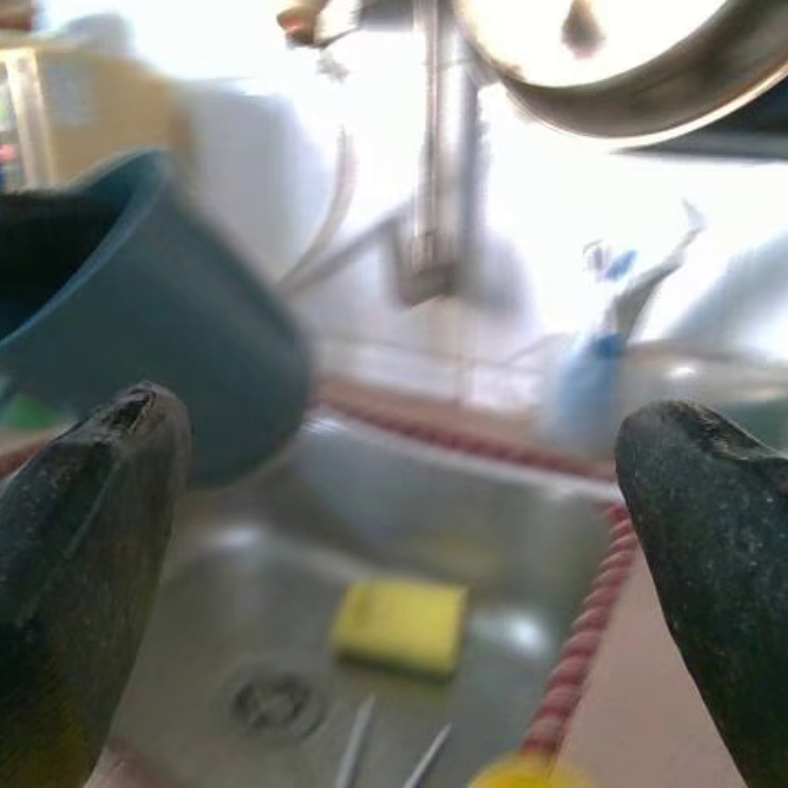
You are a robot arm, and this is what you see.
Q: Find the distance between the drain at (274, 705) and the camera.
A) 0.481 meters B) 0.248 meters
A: A
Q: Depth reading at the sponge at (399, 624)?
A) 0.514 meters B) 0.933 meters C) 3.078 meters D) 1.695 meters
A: A
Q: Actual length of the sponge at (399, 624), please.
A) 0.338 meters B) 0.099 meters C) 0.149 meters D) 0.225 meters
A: B
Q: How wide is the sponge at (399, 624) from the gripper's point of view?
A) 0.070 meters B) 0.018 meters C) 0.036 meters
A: A
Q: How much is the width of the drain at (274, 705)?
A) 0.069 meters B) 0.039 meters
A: A
